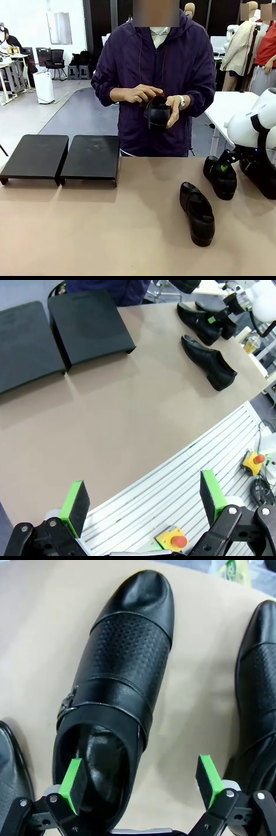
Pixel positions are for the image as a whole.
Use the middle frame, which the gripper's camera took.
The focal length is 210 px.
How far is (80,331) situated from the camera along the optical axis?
21.72 inches

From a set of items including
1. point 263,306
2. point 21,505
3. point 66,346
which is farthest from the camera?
point 263,306

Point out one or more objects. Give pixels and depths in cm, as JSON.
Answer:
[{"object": "stand", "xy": [53, 334], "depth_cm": 55.8}]

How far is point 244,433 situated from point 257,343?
2.488 ft

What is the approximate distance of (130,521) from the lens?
23.37 inches

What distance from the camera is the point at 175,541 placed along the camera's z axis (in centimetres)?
52.7

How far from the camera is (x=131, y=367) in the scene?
2.181 ft

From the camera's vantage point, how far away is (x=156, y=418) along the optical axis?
616mm

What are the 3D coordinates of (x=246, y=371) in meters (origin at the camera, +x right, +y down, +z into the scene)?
(0.520, -0.228, 0.897)

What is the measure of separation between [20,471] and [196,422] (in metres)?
0.536

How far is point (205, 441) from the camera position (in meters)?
0.806

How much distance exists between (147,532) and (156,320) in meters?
0.802

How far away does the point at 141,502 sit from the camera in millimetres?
630

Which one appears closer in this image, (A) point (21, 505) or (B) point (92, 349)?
(A) point (21, 505)

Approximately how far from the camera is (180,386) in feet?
2.294

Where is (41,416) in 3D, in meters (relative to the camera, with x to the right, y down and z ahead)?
(-0.249, -0.003, 0.502)

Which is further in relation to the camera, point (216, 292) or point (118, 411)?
point (216, 292)

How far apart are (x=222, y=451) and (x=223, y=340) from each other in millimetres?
546
